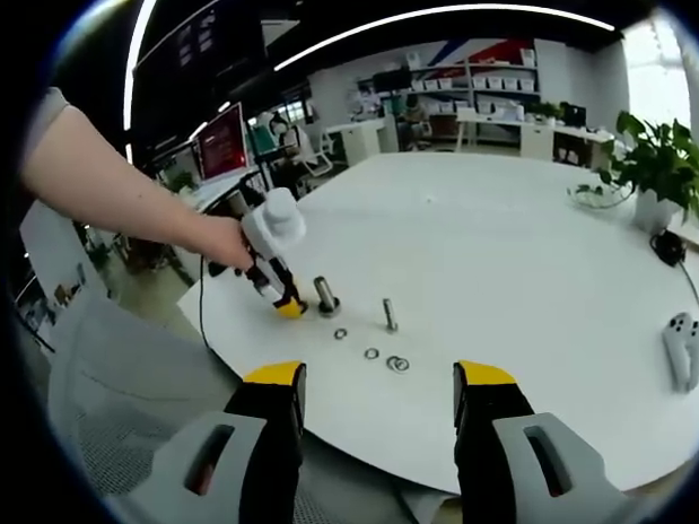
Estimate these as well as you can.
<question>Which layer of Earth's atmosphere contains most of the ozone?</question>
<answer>The stratosphere</answer>
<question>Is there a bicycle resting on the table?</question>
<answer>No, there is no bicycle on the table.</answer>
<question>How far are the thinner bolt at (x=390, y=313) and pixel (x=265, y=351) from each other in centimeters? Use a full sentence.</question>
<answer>The distance of the thinner bolt at (x=390, y=313) from pixel (x=265, y=351) is about 20.2 centimeters.</answer>
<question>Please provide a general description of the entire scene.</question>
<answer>The photo shows a large white table in an office, with bolts and metal rings near its close edge and a leafy potted plant on the right. A person's arm reaches in from the left with a hand-held gripper, while a second gripper's yellow-tipped jaws appear at the bottom. Desks, shelves and seated people are visible in the background.</answer>
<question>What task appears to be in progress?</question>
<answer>Handling bolts and metal rings with grippers</answer>
